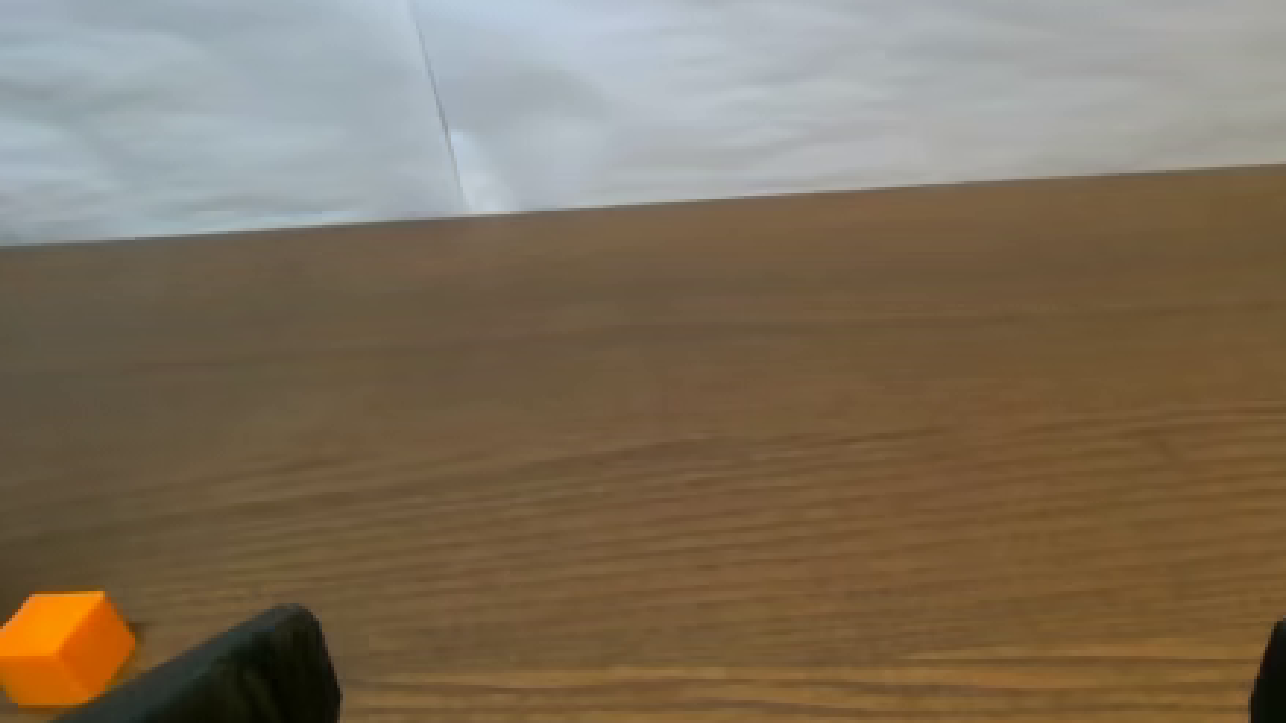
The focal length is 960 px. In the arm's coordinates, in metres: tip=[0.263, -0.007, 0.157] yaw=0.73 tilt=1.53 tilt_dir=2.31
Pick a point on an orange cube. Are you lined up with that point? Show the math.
Orange cube: at (54, 648)
Going straight down, the gripper lands: below the picture
Error right in the picture ≈ -0.252 m
Error up in the picture ≈ 0.143 m
Picture right, in the arm's axes = (cos(yaw), sin(yaw)) = (cos(0.73), sin(0.73)) = (0.745, 0.667)
Picture up, in the arm's axes = (-sin(yaw), cos(yaw)) = (-0.667, 0.745)
Move = error right × picture right + error up × picture up = -0.252 × (0.745, 0.667) + 0.143 × (-0.667, 0.745) = (-0.283, -0.062) m
Goal = tip + move = (0.263, -0.007) + (-0.283, -0.062) = (-0.020, -0.069) m
Distance to move = √((-0.283)² + (-0.062)²) = 0.290 m
Lined up (within 0.02 m)? 0.290 ≥ 0.02, so no
